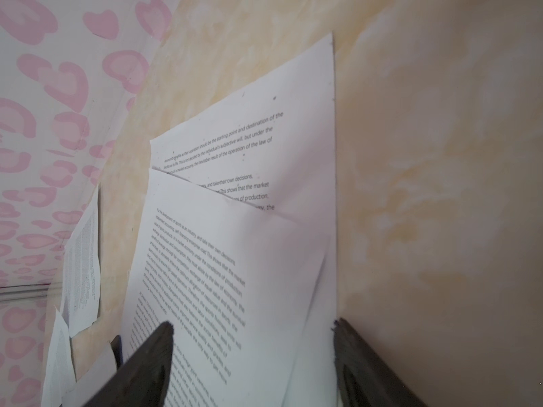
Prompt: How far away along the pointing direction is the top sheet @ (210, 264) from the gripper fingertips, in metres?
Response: 0.065 metres

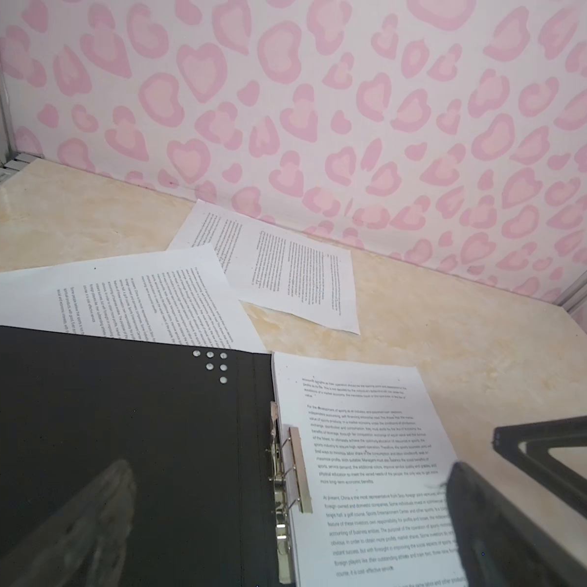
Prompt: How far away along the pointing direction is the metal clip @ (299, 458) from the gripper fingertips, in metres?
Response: 0.139 metres

